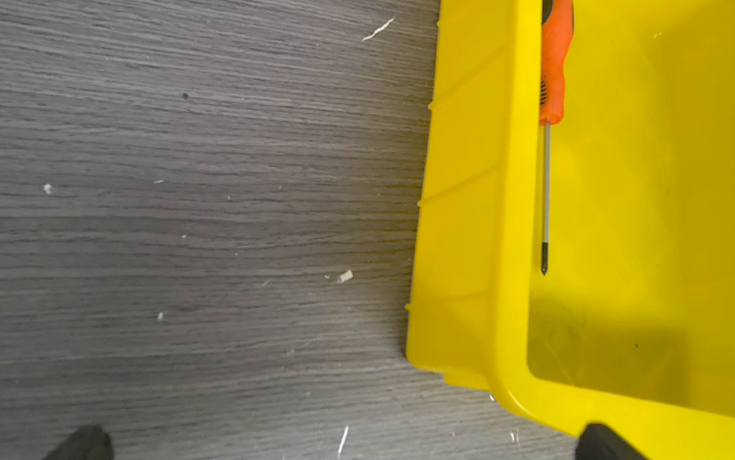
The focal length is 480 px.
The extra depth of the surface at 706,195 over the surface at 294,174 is 6.7cm.
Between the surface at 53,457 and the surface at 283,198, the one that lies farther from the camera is the surface at 283,198.
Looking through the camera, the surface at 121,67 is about 17.7cm away.
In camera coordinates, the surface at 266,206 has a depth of 19.1cm.
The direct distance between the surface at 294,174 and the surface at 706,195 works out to 21.7cm.
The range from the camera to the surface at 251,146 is 19.3cm.
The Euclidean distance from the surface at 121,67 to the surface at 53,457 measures 14.3cm.
